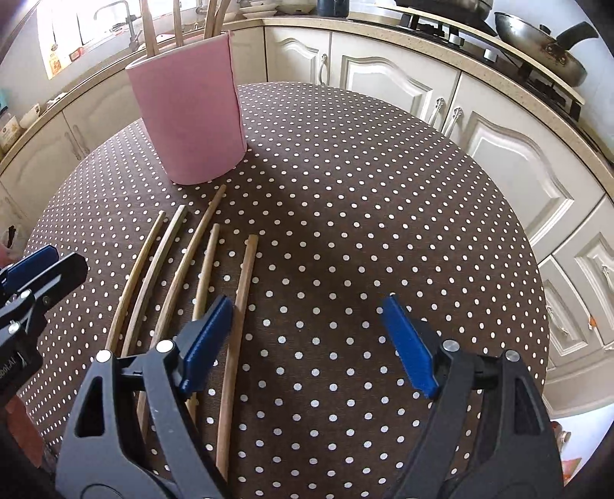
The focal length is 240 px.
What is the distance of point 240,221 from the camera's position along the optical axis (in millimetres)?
155

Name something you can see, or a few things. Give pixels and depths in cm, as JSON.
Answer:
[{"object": "dotted desk", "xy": [345, 192], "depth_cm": 17.1}]

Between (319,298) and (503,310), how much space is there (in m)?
0.130

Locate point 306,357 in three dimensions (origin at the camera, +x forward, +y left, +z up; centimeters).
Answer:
(10.8, 0.2, -6.1)

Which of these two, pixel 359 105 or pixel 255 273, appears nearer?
pixel 255 273

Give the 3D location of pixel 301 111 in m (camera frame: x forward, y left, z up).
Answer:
(0.248, 0.009, 0.145)

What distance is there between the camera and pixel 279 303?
0.406 feet

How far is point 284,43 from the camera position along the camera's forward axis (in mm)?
687

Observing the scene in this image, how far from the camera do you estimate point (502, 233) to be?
15.2 cm

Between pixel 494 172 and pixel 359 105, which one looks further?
pixel 494 172

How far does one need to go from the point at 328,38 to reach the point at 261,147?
0.630m

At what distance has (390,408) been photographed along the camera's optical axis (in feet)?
0.298

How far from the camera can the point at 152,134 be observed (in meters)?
0.132

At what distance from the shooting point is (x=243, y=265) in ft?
0.437

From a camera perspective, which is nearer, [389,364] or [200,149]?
[389,364]

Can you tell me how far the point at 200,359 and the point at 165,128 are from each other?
0.476ft

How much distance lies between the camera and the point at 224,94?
0.137m

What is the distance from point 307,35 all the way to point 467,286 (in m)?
0.845
